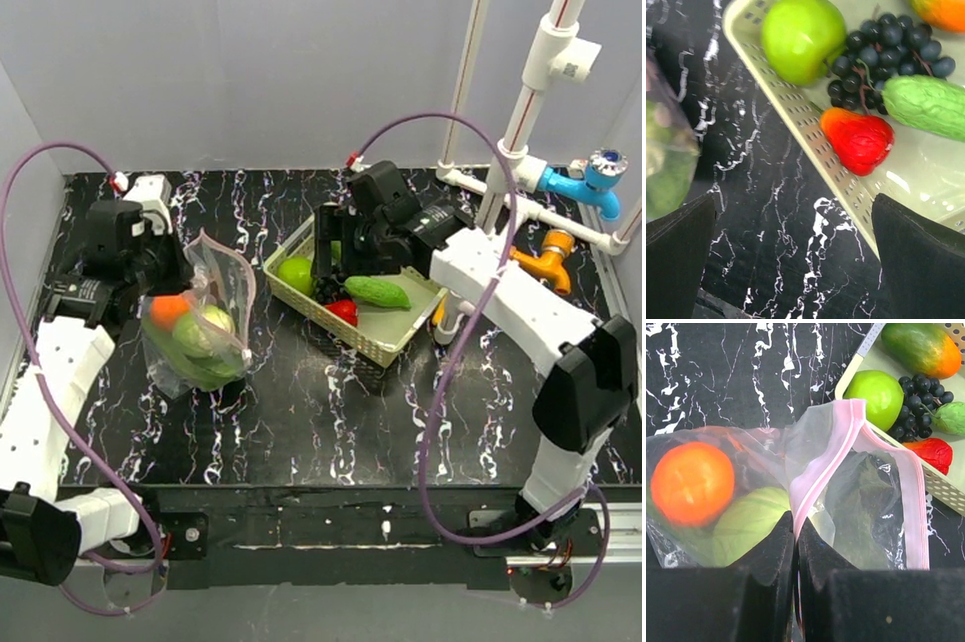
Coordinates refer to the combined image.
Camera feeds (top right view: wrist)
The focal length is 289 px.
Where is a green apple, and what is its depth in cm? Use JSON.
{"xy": [802, 36], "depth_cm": 24.2}
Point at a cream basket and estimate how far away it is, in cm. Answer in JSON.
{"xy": [801, 123], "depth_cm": 26.5}
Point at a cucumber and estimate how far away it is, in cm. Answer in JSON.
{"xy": [947, 110], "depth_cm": 22.8}
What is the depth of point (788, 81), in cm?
27.3
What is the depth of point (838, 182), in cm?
25.6
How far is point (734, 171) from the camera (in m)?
0.378
